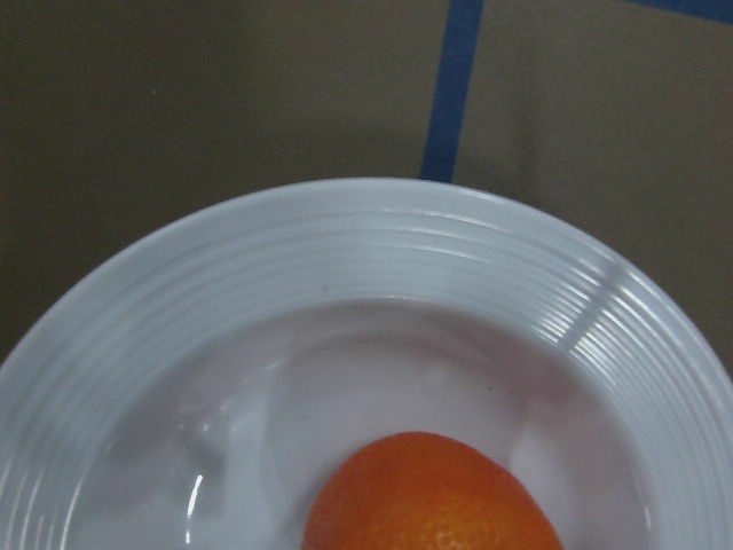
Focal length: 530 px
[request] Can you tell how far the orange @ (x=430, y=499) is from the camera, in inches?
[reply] 4.9 in
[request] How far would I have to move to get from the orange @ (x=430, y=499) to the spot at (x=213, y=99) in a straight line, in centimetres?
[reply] 12.2 cm
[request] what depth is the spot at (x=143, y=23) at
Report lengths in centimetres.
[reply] 14.9 cm
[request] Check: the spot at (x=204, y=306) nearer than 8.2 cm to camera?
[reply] no
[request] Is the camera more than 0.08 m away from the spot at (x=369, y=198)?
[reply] yes
